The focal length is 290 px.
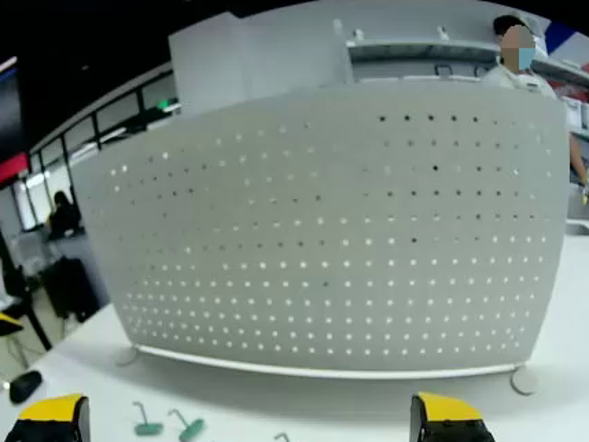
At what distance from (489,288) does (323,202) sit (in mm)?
231

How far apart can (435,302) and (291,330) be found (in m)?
0.191

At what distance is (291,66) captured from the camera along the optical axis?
8.477 feet

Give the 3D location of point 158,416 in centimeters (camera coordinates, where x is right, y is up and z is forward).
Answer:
(-18.6, -27.4, 30.9)

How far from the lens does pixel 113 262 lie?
0.404 meters

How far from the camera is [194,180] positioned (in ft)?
1.077

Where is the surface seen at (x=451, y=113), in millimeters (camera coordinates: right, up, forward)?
(160, 112, 250)

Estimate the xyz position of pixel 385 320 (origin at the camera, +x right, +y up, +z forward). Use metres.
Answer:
(0.116, -0.119, 0.335)

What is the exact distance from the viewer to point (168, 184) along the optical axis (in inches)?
13.28

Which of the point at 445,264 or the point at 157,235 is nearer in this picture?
the point at 445,264

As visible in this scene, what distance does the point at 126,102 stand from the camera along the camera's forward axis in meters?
3.473

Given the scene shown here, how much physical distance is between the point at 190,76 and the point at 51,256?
2.307 m

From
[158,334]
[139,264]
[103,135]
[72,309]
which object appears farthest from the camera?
[103,135]

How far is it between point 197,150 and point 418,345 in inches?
14.45

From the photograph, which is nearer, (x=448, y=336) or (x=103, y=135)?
(x=448, y=336)

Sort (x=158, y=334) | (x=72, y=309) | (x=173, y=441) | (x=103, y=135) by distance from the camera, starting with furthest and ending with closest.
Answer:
(x=103, y=135) > (x=72, y=309) > (x=158, y=334) > (x=173, y=441)

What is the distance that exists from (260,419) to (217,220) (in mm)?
260

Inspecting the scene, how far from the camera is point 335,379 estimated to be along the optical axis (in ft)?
1.182

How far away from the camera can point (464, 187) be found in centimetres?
26.9

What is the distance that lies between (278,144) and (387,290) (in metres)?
0.203

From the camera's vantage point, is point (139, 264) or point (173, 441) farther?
point (139, 264)

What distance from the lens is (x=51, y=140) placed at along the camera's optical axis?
12.467 ft

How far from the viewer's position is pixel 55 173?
156.88 inches
